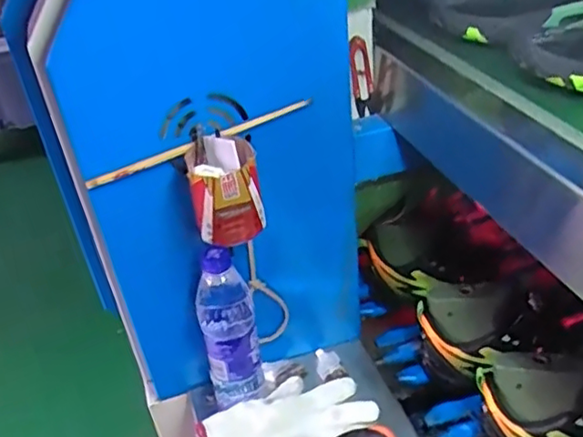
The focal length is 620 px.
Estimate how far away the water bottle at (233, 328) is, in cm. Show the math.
Opposite edges: (210, 247), (245, 400)
Actual size ≈ 17.9 cm
Size in the image = √((245 - 210)² + (400 - 247)²) = 157 px
Distance = focal length × actual size / size in the image = 620 × 17.9 / 157 = 70.7 cm
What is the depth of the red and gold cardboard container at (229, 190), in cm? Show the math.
Opposite edges: (214, 134), (233, 246)
Actual size ≈ 11.0 cm
Size in the image = √((233 - 214)² + (246 - 134)²) = 114 px
Distance = focal length × actual size / size in the image = 620 × 11.0 / 114 = 59.8 cm
